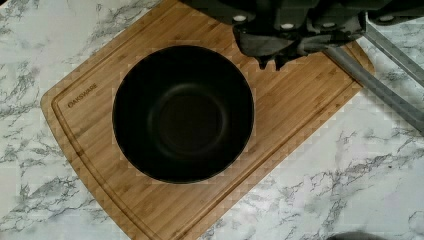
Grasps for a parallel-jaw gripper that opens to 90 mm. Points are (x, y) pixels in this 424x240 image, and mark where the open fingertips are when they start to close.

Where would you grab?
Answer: [[119, 154], [170, 126]]

